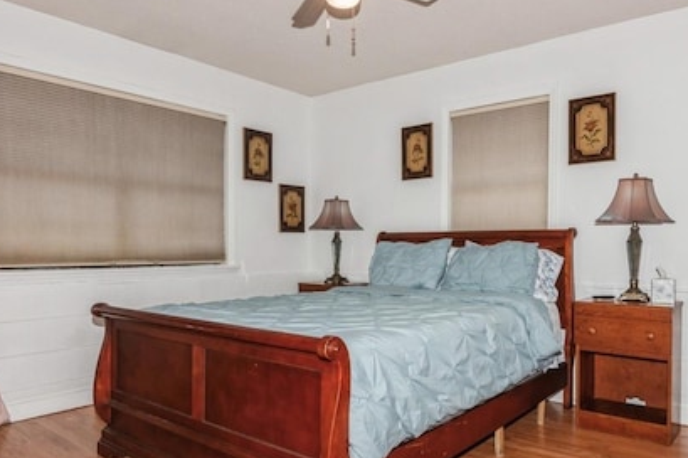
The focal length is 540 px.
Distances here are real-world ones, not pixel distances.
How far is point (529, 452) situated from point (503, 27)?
2.71m

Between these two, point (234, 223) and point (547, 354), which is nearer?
point (547, 354)

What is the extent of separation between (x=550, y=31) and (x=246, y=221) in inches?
115

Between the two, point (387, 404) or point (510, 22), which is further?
point (510, 22)

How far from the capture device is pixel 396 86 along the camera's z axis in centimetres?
483

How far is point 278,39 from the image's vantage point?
4.02 m

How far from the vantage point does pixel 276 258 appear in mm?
5169

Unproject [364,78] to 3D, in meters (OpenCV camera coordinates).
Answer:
(0.20, -1.34, 4.89)

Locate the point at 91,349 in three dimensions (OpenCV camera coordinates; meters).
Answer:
(-1.73, 0.84, 3.95)

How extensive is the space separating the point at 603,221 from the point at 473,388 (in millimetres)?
1557

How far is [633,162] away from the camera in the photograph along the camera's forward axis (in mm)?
3406

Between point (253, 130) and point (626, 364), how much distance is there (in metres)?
3.59

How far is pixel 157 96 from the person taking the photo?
4354mm

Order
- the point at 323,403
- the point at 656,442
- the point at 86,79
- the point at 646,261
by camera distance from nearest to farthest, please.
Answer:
the point at 323,403 < the point at 656,442 < the point at 646,261 < the point at 86,79

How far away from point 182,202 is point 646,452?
12.2 feet

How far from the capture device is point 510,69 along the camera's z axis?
4041 millimetres

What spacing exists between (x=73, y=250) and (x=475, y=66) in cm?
324

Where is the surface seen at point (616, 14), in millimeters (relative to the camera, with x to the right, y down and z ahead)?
(1756, -1380, 3344)

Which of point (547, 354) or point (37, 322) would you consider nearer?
point (547, 354)

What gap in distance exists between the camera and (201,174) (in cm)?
465

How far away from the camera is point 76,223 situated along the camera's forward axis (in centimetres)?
395

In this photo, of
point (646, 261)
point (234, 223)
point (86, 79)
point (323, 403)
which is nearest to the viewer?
point (323, 403)

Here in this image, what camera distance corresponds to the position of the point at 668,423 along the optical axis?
278 centimetres
